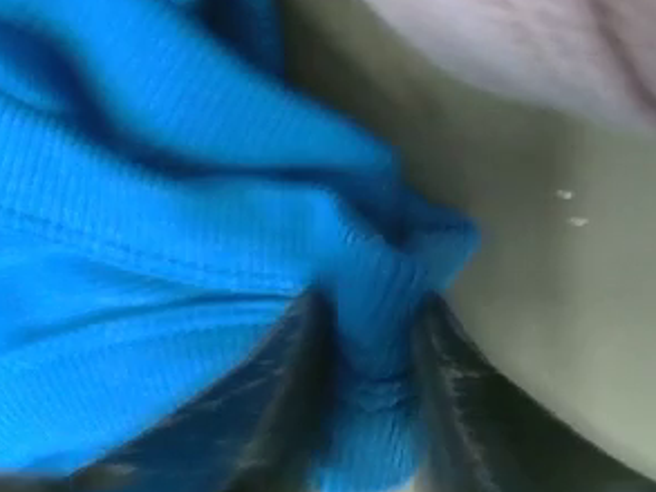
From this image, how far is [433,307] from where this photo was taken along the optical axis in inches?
5.22

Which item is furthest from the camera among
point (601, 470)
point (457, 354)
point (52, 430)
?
point (52, 430)

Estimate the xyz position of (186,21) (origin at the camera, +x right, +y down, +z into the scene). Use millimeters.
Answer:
(-21, -34, 131)

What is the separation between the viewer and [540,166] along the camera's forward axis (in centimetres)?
14.3

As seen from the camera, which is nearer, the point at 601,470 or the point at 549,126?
the point at 601,470

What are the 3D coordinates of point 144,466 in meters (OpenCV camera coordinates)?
(-0.016, 0.019, 0.080)

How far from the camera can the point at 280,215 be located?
0.138 m

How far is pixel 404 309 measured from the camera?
0.137m

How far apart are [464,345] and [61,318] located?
75 mm

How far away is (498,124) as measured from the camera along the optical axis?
142 mm

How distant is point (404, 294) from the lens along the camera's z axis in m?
0.137

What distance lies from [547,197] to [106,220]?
0.235ft

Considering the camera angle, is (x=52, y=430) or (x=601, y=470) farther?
(x=52, y=430)

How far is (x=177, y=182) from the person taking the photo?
0.452 ft

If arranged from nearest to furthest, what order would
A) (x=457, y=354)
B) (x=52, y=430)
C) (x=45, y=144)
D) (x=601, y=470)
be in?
(x=601, y=470) < (x=457, y=354) < (x=45, y=144) < (x=52, y=430)

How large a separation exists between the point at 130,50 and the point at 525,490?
0.297 ft

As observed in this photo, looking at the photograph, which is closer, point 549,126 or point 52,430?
point 549,126

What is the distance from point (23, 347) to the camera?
158 mm

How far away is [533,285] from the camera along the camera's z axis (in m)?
0.153

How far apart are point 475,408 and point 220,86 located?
6.5 centimetres

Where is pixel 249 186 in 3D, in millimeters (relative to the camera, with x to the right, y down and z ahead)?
(-12, -9, 138)

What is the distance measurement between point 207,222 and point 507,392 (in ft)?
0.194
